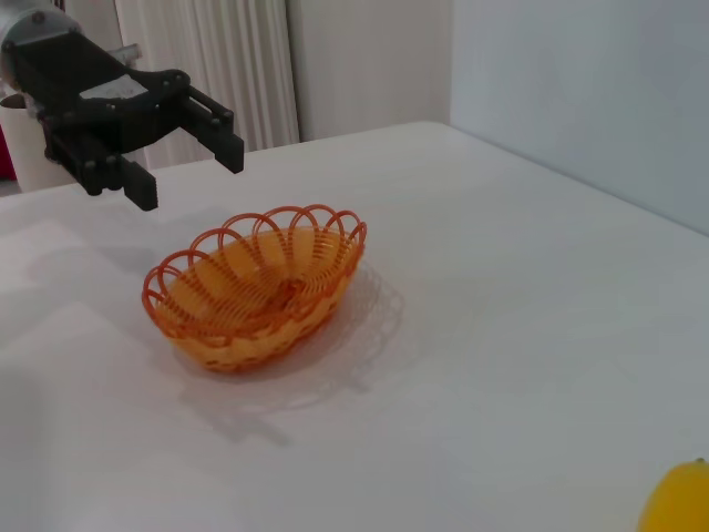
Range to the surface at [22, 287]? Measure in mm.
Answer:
507
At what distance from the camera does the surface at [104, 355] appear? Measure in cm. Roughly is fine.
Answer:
42
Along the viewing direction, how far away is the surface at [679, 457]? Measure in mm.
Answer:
318
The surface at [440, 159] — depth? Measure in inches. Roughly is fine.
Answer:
28
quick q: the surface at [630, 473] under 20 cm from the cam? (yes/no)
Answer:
No.
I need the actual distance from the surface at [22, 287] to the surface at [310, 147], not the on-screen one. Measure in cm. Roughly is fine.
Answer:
36
